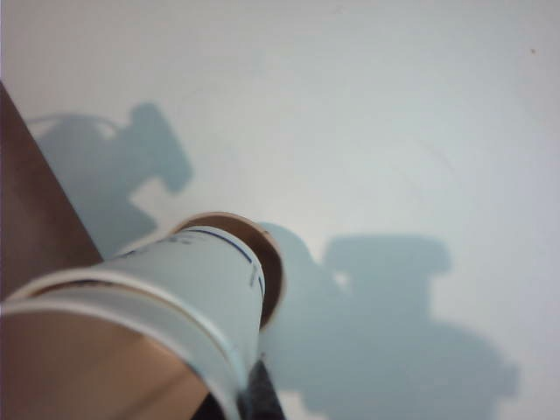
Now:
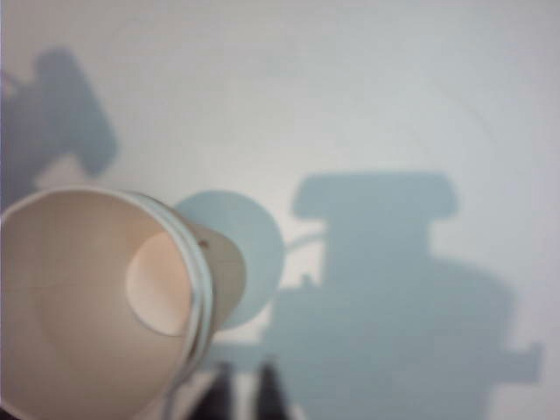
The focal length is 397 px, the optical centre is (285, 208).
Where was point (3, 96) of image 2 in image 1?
[106, 136]
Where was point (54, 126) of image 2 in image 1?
[144, 158]
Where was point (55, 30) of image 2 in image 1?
[146, 90]
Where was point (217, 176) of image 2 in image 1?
[263, 194]
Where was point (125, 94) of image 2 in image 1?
[197, 136]
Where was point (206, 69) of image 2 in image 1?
[257, 119]
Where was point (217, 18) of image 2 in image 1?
[265, 84]
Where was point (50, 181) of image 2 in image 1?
[139, 197]
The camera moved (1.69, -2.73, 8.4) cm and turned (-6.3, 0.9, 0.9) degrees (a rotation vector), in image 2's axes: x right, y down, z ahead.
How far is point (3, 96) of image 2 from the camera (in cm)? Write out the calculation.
Same point in image 1: (106, 136)
Lens distortion: small
With the camera's turn undone = (106, 136) rotated by (6.3, -0.9, -0.9) degrees = (92, 92)
Parallax in x = 92 - 3 = 89 px
Pixels from centre = 92 - 285 = -193 px
Depth = (focal length * move right - pixels from centre * move ahead) / parallax = (397 * 1.69 - (-193) * 8.4) / 89 = (670.93 - (-1621.2)) / 89 = 2292.13 / 89 = 25.8 cm
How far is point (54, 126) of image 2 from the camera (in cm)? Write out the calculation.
Same point in image 1: (144, 158)
Lens distortion: small
With the camera's turn undone = (144, 158) rotated by (6.3, -0.9, -0.9) degrees = (133, 115)
Parallax in x = 133 - 54 = 79 px
Pixels from centre = 133 - 285 = -152 px
Depth = (focal length * move right - pixels from centre * move ahead) / parallax = (397 * 1.69 - (-152) * 8.4) / 79 = (670.93 - (-1276.8)) / 79 = 1947.73 / 79 = 24.7 cm
